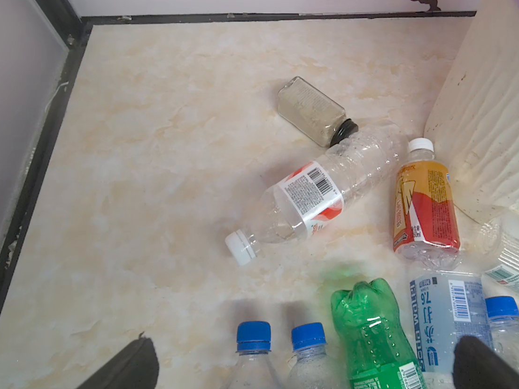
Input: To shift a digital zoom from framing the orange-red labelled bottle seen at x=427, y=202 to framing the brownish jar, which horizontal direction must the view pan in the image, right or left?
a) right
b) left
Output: b) left
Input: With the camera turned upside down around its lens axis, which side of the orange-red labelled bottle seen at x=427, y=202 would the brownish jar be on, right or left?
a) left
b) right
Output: b) right
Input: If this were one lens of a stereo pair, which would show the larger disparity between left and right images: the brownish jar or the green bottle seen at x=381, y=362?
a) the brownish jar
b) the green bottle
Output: b) the green bottle
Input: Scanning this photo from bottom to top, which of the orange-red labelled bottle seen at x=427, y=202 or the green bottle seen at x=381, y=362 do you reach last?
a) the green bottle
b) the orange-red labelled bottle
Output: b) the orange-red labelled bottle
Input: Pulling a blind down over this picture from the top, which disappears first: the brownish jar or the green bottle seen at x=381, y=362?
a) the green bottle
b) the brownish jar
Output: b) the brownish jar
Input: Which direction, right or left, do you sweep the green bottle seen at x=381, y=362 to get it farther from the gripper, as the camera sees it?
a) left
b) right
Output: b) right
